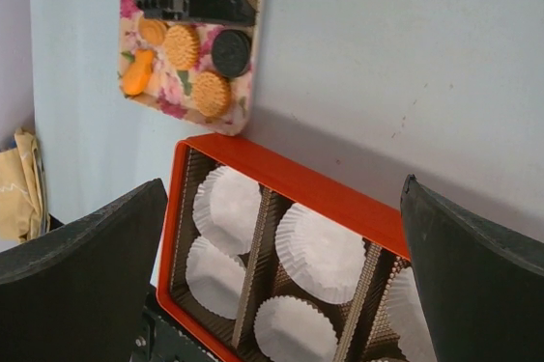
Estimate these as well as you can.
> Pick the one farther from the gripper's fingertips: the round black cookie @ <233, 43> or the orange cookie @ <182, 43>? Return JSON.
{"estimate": "orange cookie"}
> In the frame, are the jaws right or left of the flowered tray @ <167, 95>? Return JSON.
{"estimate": "right"}
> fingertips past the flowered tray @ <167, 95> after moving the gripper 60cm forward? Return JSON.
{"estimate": true}
